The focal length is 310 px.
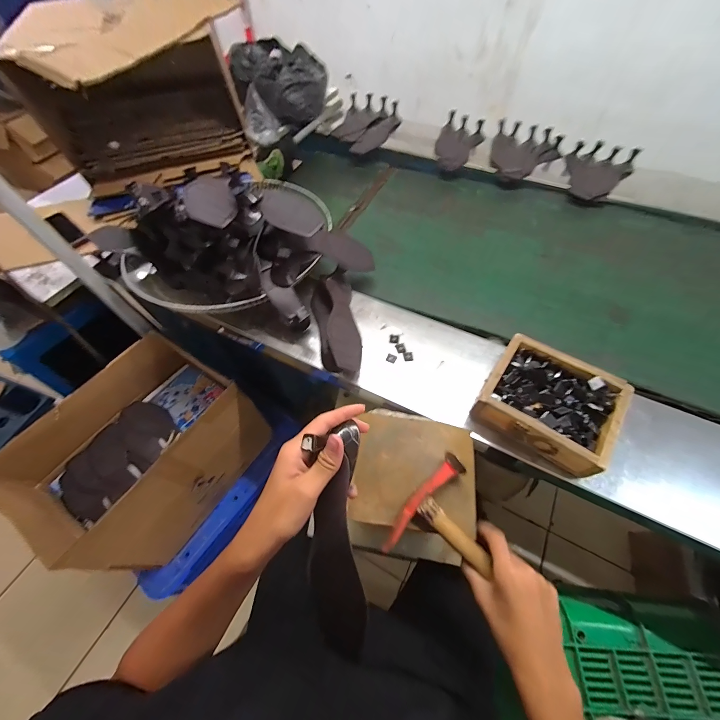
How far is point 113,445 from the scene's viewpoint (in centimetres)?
79.9

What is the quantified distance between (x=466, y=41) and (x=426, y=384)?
1.804 m

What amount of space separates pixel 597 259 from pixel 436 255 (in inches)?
13.54

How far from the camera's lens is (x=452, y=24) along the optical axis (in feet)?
4.708

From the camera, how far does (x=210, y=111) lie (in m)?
1.042

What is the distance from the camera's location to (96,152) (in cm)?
88.5

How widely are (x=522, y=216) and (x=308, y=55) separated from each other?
2.982ft

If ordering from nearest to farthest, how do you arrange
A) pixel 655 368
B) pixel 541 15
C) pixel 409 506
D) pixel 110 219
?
pixel 409 506 < pixel 655 368 < pixel 110 219 < pixel 541 15

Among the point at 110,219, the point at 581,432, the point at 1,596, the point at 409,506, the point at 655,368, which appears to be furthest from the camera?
the point at 1,596

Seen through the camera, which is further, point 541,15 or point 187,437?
point 541,15

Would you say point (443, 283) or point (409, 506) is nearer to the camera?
point (409, 506)

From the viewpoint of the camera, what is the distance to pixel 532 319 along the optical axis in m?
0.652

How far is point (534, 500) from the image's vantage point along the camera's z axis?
3.717 ft

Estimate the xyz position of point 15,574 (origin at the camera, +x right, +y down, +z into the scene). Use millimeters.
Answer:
(-1240, 771, 1112)

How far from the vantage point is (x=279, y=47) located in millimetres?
1090

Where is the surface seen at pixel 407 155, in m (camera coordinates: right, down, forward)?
(0.157, -0.678, 1.027)

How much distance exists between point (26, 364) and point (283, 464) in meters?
0.975

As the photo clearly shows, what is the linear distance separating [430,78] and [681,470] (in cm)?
192.4

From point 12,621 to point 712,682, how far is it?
1.972 m

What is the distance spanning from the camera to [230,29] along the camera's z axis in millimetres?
1644

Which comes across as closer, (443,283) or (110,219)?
(443,283)

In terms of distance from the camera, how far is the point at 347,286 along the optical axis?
2.196ft

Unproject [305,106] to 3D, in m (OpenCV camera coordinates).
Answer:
(-0.173, -0.808, 0.984)
